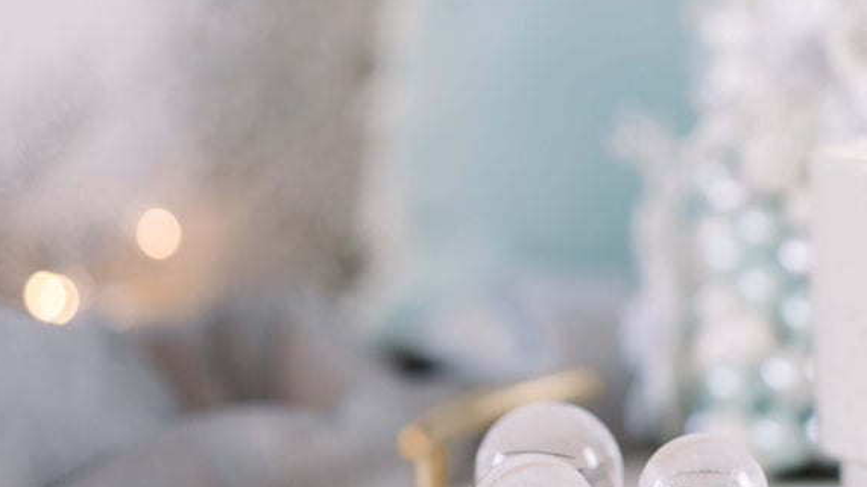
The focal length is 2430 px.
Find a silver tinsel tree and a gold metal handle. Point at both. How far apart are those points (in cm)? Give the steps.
Silver tinsel tree: pixel (785, 88), depth ≈ 61.1 cm
Gold metal handle: pixel (468, 422), depth ≈ 56.2 cm
Offset across the image ≈ 11.0 cm
Depth offset = 61.1 - 56.2 = 4.9 cm
Straight-line distance = √(offset across the image² + depth offset²) = √(11.0² + 4.9²) = 12.0 cm
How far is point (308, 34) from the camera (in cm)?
75.5
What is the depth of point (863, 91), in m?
0.60
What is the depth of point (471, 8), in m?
0.79
